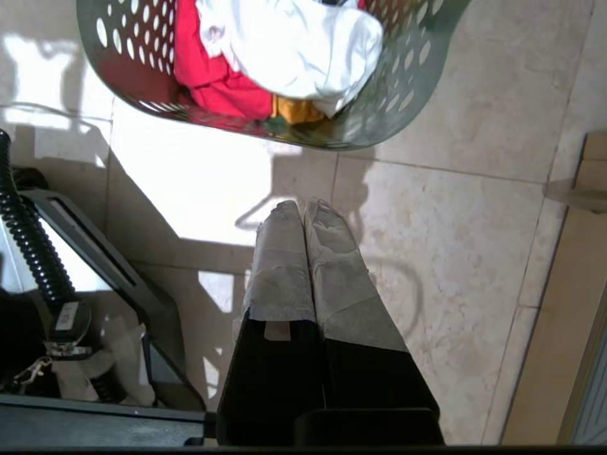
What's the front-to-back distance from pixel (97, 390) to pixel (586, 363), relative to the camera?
Around 11.7 inches deeper.
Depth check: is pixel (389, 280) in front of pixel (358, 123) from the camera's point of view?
No
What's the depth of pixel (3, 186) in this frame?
Roughly 13.0 inches.
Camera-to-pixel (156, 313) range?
Roughly 16.7 inches.
